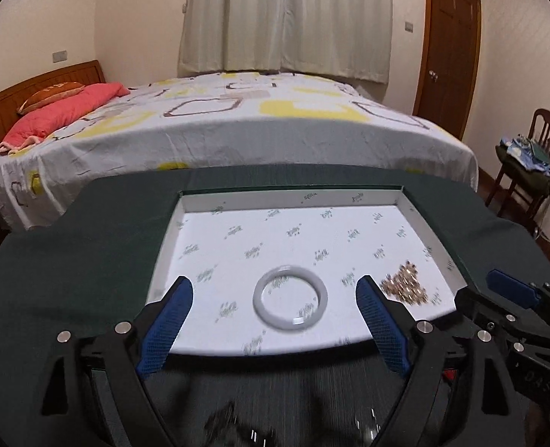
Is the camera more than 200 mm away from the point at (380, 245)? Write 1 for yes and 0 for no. 1
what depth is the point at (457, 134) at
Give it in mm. 1859 mm.
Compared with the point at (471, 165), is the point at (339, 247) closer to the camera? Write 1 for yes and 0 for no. 1
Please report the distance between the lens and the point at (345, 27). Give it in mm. 1225 mm.
